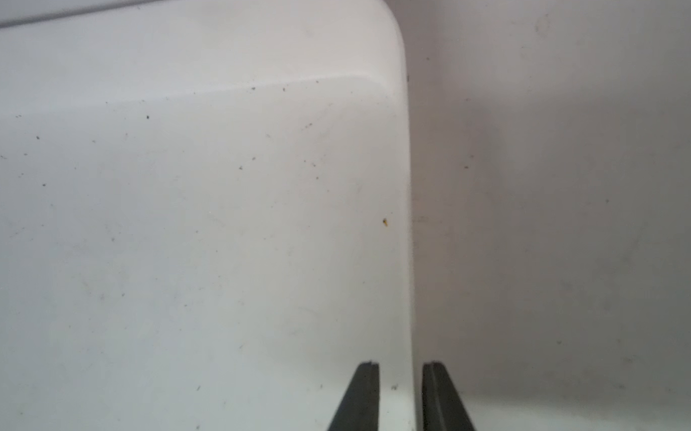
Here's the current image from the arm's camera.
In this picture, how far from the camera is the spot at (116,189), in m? It's 0.159 m away.
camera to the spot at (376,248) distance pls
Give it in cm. Estimated at 12.5 cm.
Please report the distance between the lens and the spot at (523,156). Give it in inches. Looks like 4.5 in.
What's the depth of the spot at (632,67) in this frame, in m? 0.106 m.
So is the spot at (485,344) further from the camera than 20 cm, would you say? No
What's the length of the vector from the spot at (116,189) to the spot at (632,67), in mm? 210 mm
